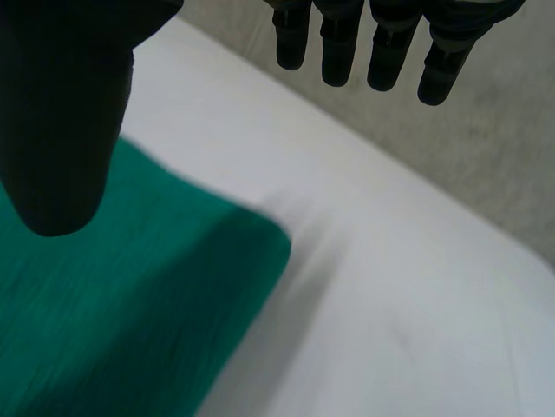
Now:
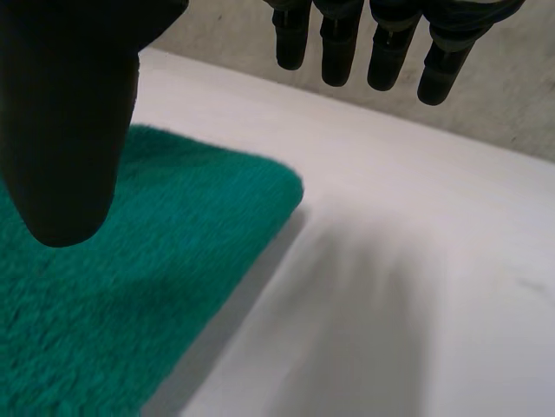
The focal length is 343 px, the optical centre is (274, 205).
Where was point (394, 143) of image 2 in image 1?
[323, 153]
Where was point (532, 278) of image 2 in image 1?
[402, 327]
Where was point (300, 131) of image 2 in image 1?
[234, 121]
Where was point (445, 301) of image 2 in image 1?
[322, 348]
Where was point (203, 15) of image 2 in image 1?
out of view
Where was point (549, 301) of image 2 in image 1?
[407, 353]
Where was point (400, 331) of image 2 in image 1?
[272, 381]
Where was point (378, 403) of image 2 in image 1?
out of view
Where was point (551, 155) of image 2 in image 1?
[453, 191]
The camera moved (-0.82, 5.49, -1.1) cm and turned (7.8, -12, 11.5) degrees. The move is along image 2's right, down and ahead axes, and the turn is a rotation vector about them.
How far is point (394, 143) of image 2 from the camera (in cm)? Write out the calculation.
In image 1: (323, 153)
Lens distortion: small
Without the rotation = (323, 153) rotated by (-7.8, 12, -11.5) degrees = (391, 182)
Disparity in y = 182 - 143 = 39 px
Pixels from centre = 182 - 205 = -23 px
Depth = (focal length * move down - pixels from centre * move ahead) / disparity = (343 * 5.49 - (-23) * (-1.1)) / 39 = (1883.07 - 25.3) / 39 = 1857.77 / 39 = 47.6 cm
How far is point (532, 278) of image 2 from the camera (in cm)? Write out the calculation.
In image 1: (402, 327)
Lens distortion: small
Without the rotation = (402, 327) rotated by (-7.8, 12, -11.5) degrees = (536, 359)
Disparity in y = 359 - 278 = 81 px
Pixels from centre = 359 - 205 = 154 px
Depth = (focal length * move down - pixels from centre * move ahead) / disparity = (343 * 5.49 - 154 * (-1.1)) / 81 = (1883.07 - (-169.4)) / 81 = 2052.47 / 81 = 25.3 cm
